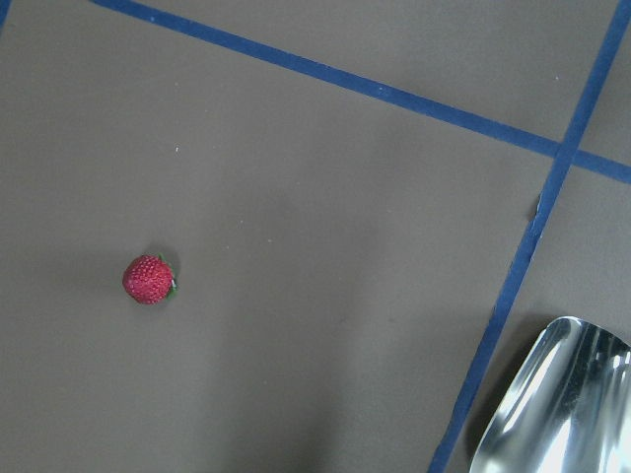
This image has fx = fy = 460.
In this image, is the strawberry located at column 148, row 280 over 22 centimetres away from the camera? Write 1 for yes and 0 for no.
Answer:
1
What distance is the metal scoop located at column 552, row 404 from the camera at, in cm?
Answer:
27.7 centimetres
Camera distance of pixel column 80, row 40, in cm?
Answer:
31.9 centimetres
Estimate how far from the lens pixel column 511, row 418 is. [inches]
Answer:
11.0 inches
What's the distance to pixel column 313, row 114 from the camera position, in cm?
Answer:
30.0 centimetres
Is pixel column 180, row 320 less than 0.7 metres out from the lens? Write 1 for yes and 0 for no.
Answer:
1
